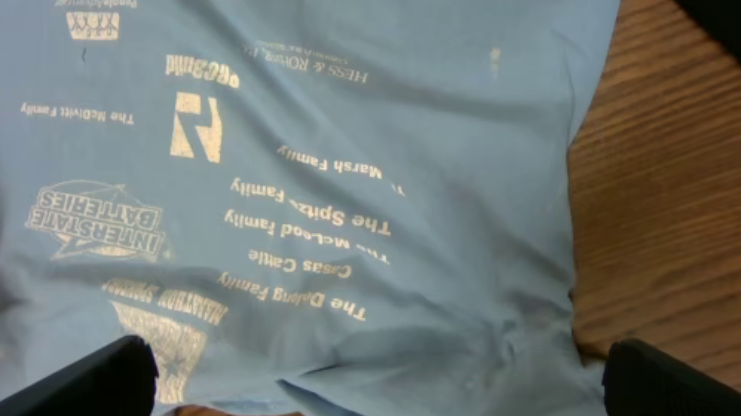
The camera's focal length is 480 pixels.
For the cloth located at (253, 112), what's the left/right correction for the gripper (cm)? Tell me briefly.
7.8 centimeters to the left, more or less.
What is the projected distance from the fingertips to the cloth located at (253, 112) along the approach direction (cm)? Tell me briefly.
Close to 21.2 centimeters.
